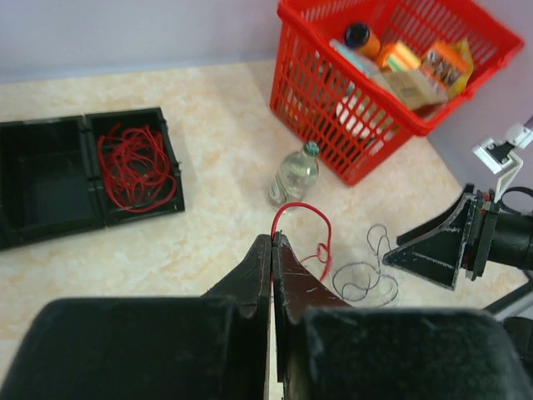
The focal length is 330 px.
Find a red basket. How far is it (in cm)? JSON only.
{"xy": [328, 103], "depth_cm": 56.7}
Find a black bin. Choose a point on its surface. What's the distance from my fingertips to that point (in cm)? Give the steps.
Where the fingertips would meet: at (272, 242), depth: about 14.9 cm
Black bin: at (48, 200), depth: about 51.1 cm
Ahead = object depth - fingertip depth = 51.1 - 14.9 = 36.2 cm
Right of the fingertips: about -35.3 cm
Down from the fingertips: about -1.9 cm
Distance = sqrt(ahead^2 + right^2 + down^2) = sqrt(36.2^2 + (-35.3)^2 + (-1.9)^2) = 50.6 cm
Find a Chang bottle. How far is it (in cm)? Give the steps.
Position in the image: (296, 174)
Edge pixels: (280, 165), (311, 185)
Span in the image = sqrt((311 - 280)^2 + (185 - 165)^2) = 37 px
Physical span: about 6.0 cm
Distance = focal length * physical span / span in the image = 330 * 6.0 / 37 = 53.5 cm
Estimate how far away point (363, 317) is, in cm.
3.3
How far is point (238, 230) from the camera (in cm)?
56.9
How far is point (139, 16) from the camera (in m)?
0.607
